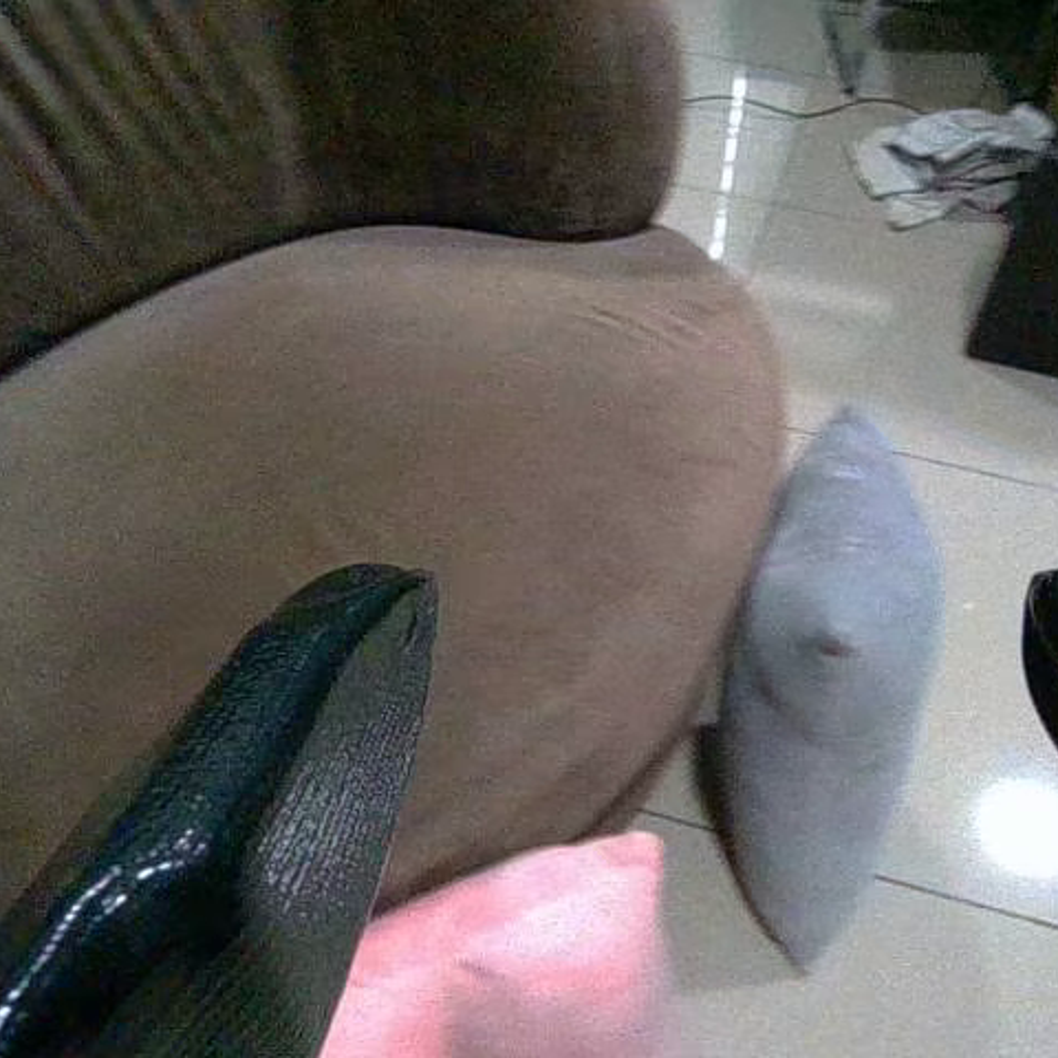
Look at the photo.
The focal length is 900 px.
longest extent of the grey pillow at pixel (829,664): 41.8 cm
the grey pillow at pixel (829,664) width across: 13.6 cm
